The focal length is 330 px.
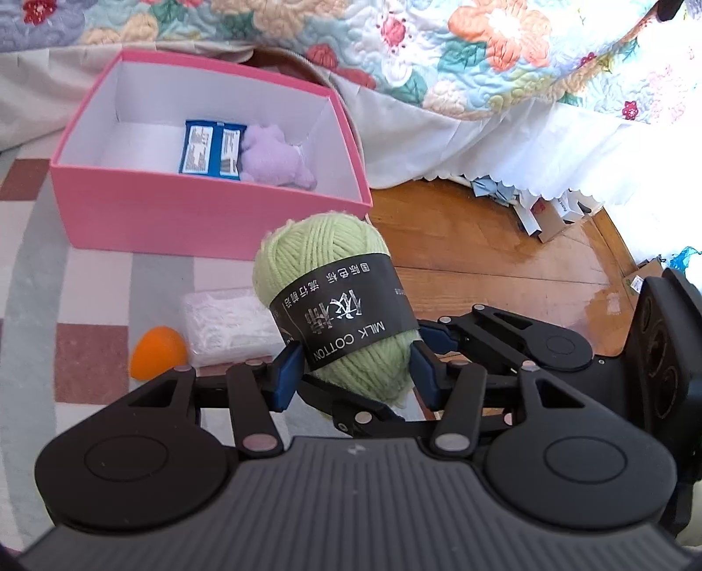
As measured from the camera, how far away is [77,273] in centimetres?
21.7

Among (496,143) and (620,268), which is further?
(620,268)

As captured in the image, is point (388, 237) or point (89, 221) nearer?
point (89, 221)

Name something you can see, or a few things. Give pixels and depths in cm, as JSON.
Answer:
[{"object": "white frilled skirt", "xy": [504, 145], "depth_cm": 57.9}, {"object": "lilac plush toy", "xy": [276, 158], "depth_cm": 36.5}, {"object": "wooden floor", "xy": [482, 246], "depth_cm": 61.0}, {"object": "pink box", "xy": [175, 219], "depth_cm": 24.0}, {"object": "checked rug", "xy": [87, 307], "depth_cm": 21.1}, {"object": "small orange egg-shaped sponge", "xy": [158, 351], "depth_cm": 20.4}]

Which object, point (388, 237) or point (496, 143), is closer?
point (388, 237)

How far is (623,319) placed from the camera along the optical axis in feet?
3.491

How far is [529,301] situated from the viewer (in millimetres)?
609

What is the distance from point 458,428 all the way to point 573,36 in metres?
0.567

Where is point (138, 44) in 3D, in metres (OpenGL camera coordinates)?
(-0.264, 0.277, -0.260)

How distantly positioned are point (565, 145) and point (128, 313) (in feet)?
2.407

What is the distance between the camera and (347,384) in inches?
5.34

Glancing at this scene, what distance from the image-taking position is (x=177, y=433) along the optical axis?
5.6cm

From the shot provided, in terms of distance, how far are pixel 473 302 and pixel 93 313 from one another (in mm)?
503

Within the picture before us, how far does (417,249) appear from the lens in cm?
49.3

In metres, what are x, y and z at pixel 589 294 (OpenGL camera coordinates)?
(0.791, -0.080, -0.889)

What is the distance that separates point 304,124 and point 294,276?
335 millimetres

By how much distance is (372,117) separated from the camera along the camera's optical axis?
421mm

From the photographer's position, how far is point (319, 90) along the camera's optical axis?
370 millimetres
